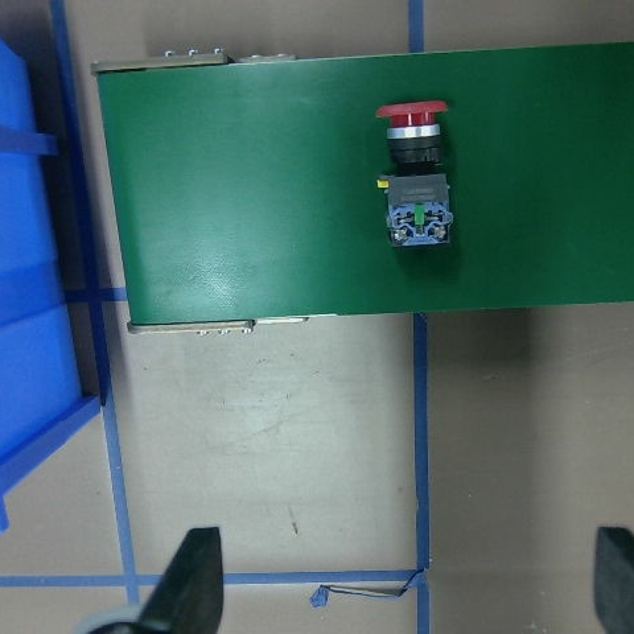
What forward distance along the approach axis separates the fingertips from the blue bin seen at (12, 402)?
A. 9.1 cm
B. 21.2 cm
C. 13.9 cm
B. 21.2 cm
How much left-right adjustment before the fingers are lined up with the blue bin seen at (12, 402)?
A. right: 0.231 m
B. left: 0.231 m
B. left: 0.231 m
